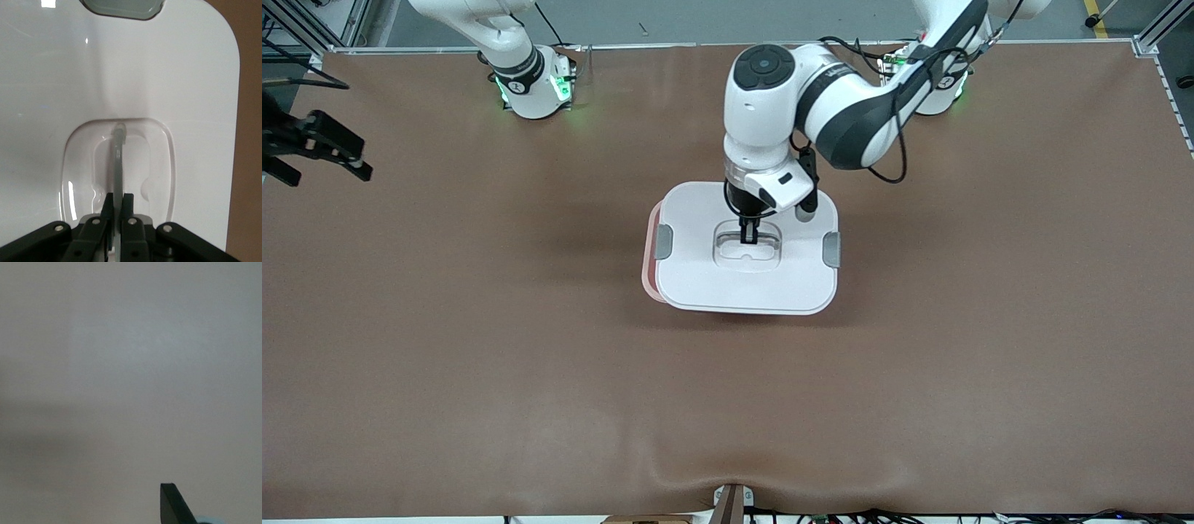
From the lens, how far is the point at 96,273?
628mm

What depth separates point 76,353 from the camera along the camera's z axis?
64.2 cm

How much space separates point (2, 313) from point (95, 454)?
0.39 meters

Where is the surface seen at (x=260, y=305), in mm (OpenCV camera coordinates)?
(284, -195, 670)

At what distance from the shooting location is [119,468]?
2.230ft

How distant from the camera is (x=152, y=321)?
2.135 ft

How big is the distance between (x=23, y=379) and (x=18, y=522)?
1.134ft

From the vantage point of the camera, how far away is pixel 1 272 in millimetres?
606

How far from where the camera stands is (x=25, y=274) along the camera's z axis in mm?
612

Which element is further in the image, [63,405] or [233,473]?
[233,473]

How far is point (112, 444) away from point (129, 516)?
0.18 meters

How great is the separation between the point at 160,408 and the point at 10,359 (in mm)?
362

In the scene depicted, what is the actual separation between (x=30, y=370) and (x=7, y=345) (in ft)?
0.25

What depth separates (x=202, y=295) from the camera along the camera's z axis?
65.5 centimetres

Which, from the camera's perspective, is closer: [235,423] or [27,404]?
[27,404]

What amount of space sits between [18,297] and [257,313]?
1.762 feet

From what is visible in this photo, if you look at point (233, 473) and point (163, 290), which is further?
point (233, 473)

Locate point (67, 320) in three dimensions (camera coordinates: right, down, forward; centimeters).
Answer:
(-14.1, -16.3, 63.2)

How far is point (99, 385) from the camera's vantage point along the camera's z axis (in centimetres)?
65.4

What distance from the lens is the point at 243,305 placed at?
0.67 metres

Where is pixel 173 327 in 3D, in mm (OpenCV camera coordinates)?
(94, -148, 657)
